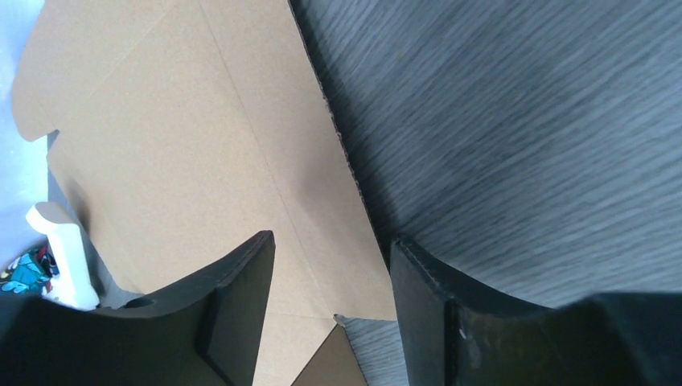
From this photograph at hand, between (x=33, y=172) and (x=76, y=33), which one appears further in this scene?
(x=33, y=172)

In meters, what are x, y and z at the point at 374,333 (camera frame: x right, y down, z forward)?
(0.020, 0.071, 0.181)

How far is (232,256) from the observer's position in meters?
0.111

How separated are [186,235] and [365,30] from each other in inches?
7.92

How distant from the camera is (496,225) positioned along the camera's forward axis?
12.1 centimetres

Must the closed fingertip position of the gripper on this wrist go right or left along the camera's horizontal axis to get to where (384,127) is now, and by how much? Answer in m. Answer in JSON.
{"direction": "right", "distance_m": 0.021}

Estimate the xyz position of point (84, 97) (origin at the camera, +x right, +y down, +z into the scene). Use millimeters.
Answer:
(-192, -76, 261)

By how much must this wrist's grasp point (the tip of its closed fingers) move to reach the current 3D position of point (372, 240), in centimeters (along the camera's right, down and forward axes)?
(1.9, 0.1, 0.6)

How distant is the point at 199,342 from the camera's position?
6.9cm

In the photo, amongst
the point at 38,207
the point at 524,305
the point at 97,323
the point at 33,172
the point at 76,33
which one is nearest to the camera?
the point at 97,323

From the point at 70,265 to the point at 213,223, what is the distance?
0.258 m

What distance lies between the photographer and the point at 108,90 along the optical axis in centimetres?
23.6

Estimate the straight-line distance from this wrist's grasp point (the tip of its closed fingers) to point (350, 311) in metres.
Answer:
0.056

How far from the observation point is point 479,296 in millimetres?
79

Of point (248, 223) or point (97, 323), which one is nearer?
point (97, 323)

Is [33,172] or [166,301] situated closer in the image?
[166,301]

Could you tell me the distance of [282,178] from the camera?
0.173 metres

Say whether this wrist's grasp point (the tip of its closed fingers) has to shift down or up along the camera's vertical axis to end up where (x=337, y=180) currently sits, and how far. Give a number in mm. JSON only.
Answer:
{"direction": "up", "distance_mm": 25}

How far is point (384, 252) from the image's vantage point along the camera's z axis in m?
0.156

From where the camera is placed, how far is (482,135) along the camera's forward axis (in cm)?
11.2

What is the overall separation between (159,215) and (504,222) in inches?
9.68

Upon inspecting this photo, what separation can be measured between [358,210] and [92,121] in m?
0.241

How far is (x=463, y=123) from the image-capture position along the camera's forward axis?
11.4cm

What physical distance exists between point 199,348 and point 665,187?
0.122m

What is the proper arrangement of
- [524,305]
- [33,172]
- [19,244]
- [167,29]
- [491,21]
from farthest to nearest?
1. [19,244]
2. [33,172]
3. [167,29]
4. [491,21]
5. [524,305]

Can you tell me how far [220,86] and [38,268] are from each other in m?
0.584

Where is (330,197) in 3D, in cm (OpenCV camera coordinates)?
(-0.3, 0.0, 15.9)
